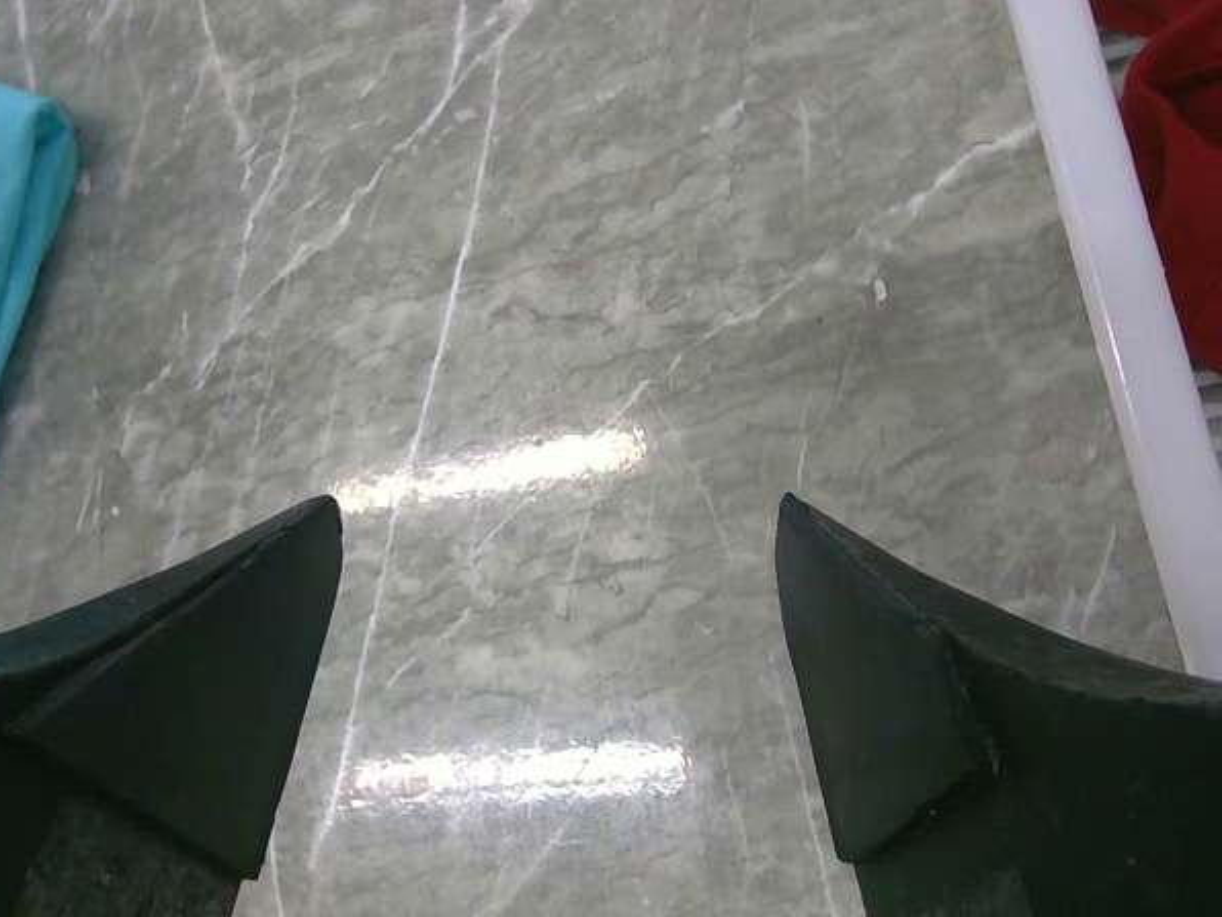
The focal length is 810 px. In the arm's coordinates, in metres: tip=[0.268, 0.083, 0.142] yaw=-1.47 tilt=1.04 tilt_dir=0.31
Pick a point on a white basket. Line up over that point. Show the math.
White basket: at (1155, 388)
Where the gripper would land: (700, 525)
Error right in the image ~ 0.106 m
Error up in the image ~ 0.024 m
Image right, in the arm's axes = (cos(yaw), sin(yaw)) = (cos(-1.47), sin(-1.47)) = (0.101, -0.995)
Image up, in the arm's axes = (-sin(yaw), cos(yaw)) = (0.995, 0.101)
Move = error right * image right + error up * image up = 0.106 * (0.101, -0.995) + 0.024 * (0.995, 0.101) = (0.035, -0.103) m
New position = tip + move = (0.268, 0.083) + (0.035, -0.103) = (0.303, -0.020) m
Length of the move = sqrt(0.035**2 + (-0.103)**2) = 0.109 m
Lined up before the move (within 0.02 m)? 0.109 >= 0.02, so no
